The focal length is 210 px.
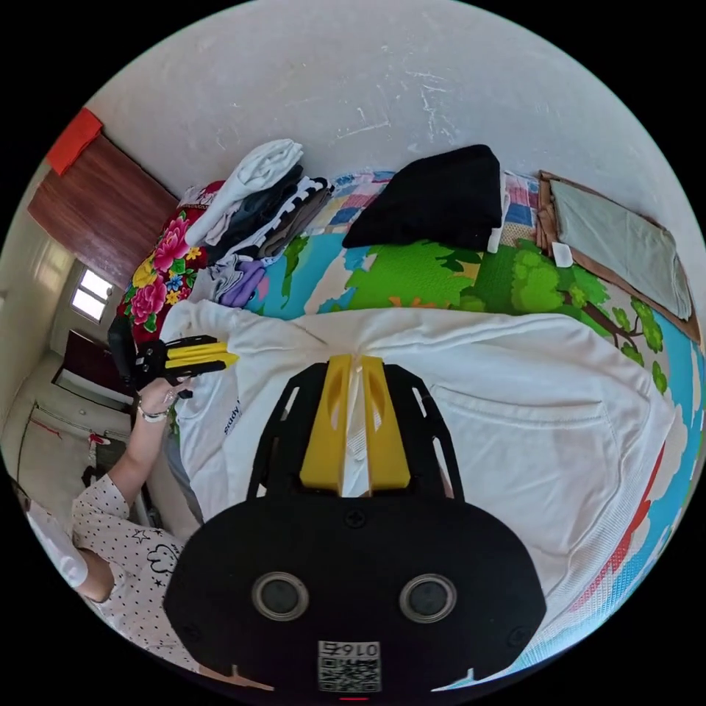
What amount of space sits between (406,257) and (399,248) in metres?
0.03

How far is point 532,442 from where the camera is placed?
15.0cm

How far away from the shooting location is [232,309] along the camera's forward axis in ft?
1.46

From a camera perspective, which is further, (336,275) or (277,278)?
(277,278)

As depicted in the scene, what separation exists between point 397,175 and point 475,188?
11.83 inches

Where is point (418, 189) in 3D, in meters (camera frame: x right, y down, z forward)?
(0.111, -0.295, 0.279)

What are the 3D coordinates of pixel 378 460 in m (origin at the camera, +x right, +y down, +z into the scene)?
(0.008, 0.035, 0.065)

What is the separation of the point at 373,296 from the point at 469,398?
0.21m

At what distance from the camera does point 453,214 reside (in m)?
0.23

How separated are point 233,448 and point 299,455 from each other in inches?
12.82

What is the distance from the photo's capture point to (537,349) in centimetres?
17.2

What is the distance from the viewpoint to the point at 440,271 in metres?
0.28

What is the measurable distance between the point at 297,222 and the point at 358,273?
340 millimetres

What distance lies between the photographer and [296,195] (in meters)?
0.50

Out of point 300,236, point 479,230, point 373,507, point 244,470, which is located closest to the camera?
point 373,507

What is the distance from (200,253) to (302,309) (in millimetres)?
692

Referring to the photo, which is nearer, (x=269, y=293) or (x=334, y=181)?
(x=269, y=293)

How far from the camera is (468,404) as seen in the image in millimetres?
197

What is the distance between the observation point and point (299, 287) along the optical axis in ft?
1.40

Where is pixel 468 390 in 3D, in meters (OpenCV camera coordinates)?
(0.123, 0.035, 0.202)

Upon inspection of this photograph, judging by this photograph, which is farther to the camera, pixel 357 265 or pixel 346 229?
pixel 346 229

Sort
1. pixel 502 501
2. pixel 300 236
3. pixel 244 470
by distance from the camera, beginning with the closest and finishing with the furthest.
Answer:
pixel 502 501 → pixel 244 470 → pixel 300 236

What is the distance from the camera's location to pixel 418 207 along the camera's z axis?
25.2 centimetres
